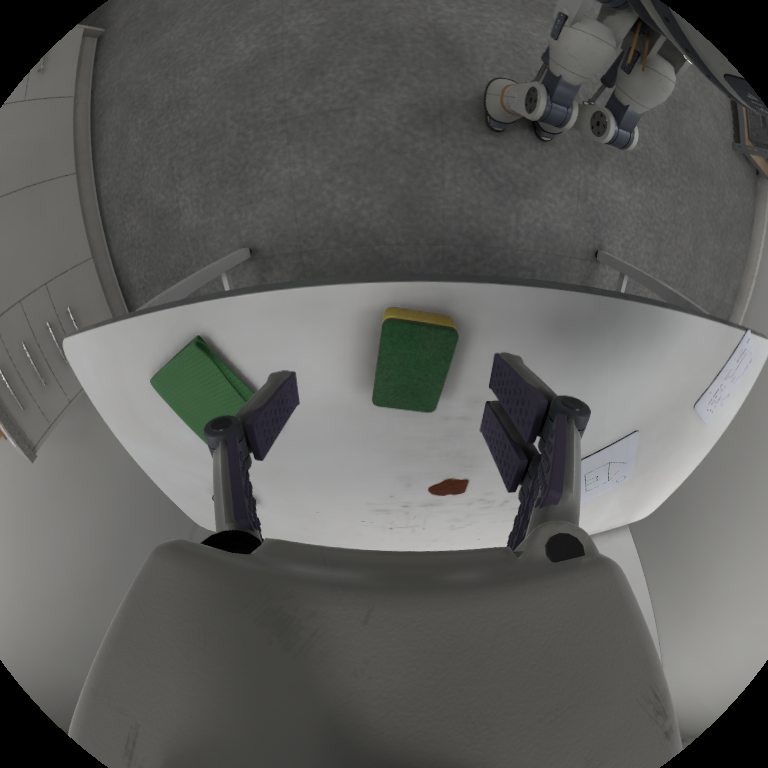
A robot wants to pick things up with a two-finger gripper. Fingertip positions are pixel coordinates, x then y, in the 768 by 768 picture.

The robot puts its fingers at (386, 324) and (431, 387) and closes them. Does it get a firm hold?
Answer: No

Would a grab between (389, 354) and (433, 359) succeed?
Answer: No

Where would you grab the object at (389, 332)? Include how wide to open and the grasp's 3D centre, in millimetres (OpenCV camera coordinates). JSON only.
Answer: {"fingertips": [[367, 351], [454, 362]], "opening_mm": 85, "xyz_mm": [26, -26, 271]}

